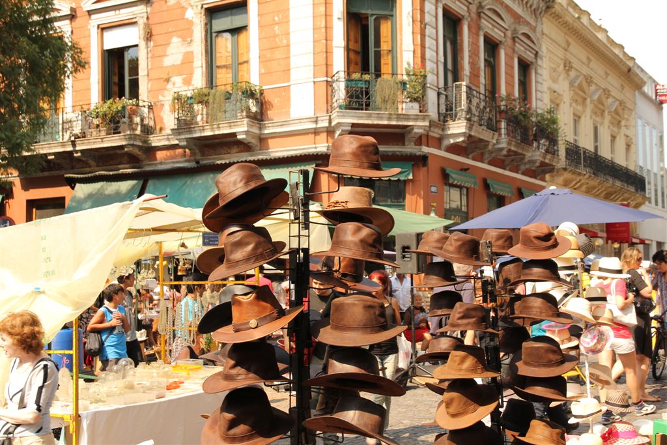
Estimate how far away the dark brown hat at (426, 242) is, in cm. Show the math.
Edge pixels: (406, 251), (449, 235)
Real size ≈ 32.1 cm
Size in the image = √((449 - 406)² + (251 - 235)²) = 46 px
Focal length ≈ 690 px
Distance from the camera = focal length × real size / size in the image = 690 × 32.1 / 46 = 481.5 cm
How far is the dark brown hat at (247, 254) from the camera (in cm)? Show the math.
Edge pixels: (210, 274), (286, 245)
Real size ≈ 39.9 cm
Size in the image = √((286 - 210)² + (274 - 245)²) = 81 px
Distance from the camera = focal length × real size / size in the image = 690 × 39.9 / 81 = 339.9 cm
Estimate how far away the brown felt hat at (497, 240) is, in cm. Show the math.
Edge pixels: (481, 239), (513, 239)
Real size ≈ 23.5 cm
Size in the image = 513 - 481 = 32 px
Distance from the camera = focal length × real size / size in the image = 690 × 23.5 / 32 = 506.7 cm
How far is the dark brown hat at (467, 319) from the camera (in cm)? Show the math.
Edge pixels: (437, 331), (497, 331)
Real size ≈ 37.5 cm
Size in the image = 497 - 437 = 60 px
Distance from the camera = focal length × real size / size in the image = 690 × 37.5 / 60 = 431.2 cm
